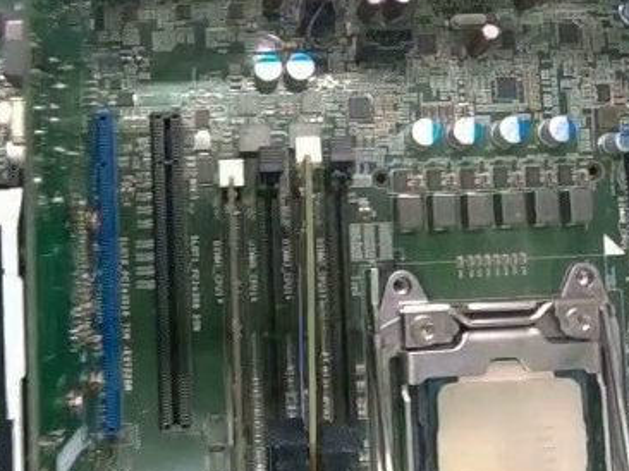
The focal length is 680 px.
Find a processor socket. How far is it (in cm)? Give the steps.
Position in the image: (509, 427)
Edges: (437, 438), (586, 436)
Size in pixels = √((586 − 437)² + (438 − 436)²) = 149 px
True size ≈ 4.4 cm
Distance = focal length × true size / size in pixels = 680 × 4.4 / 149 = 20.1 cm
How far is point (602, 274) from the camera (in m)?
0.21
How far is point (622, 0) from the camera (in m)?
0.21
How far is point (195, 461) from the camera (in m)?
0.20
